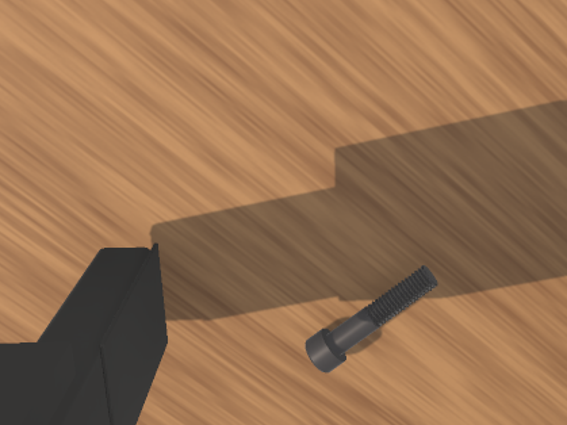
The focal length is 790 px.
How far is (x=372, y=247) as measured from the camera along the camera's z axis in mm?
152

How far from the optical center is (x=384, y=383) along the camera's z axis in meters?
0.163

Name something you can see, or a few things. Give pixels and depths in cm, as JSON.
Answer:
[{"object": "bolt", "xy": [367, 321], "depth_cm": 15.1}]

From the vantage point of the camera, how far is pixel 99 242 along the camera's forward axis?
15.4cm

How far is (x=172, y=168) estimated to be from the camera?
148mm

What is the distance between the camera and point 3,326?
0.531 ft

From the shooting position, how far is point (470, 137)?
142 millimetres

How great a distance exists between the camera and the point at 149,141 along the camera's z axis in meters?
0.146

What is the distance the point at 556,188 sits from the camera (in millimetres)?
145
